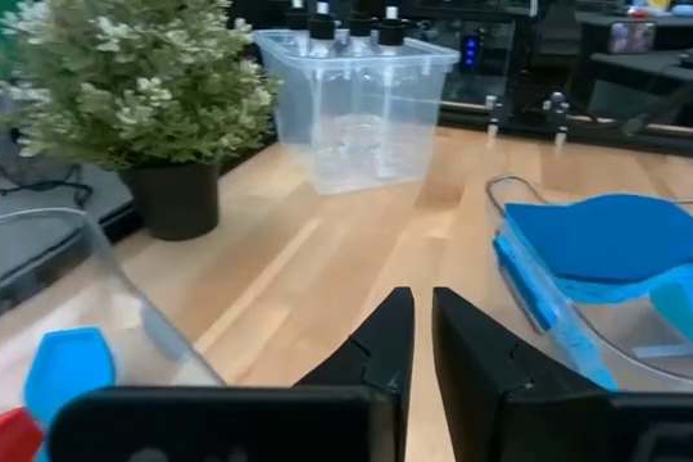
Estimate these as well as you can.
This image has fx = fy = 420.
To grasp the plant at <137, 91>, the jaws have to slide left.
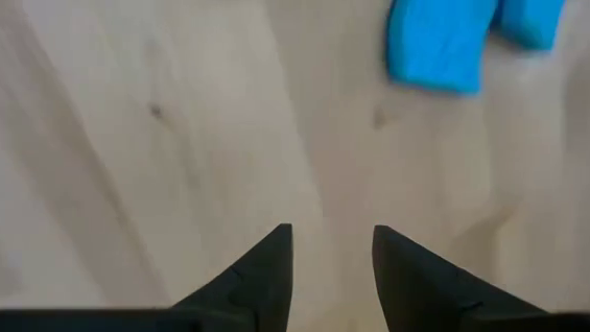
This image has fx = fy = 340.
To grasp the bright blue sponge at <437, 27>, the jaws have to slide right.
